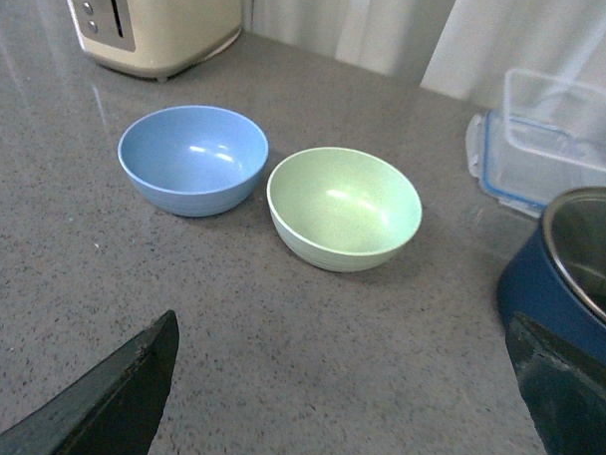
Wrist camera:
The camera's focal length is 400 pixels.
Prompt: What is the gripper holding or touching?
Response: Nothing

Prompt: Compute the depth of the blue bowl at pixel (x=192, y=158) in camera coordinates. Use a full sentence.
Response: In camera coordinates, the blue bowl at pixel (x=192, y=158) has a depth of 16.3 inches.

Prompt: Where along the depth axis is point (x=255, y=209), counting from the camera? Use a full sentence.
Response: The range from the camera to point (x=255, y=209) is 15.5 inches.

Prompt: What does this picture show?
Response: A blue bowl and a pale green bowl sit on a speckled grey surface, with a dark blue pot, a clear plastic container and part of a cream appliance around them.

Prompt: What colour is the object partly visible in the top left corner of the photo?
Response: Cream or beige

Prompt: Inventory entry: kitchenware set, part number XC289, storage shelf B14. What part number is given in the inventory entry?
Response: The part number is XC289.

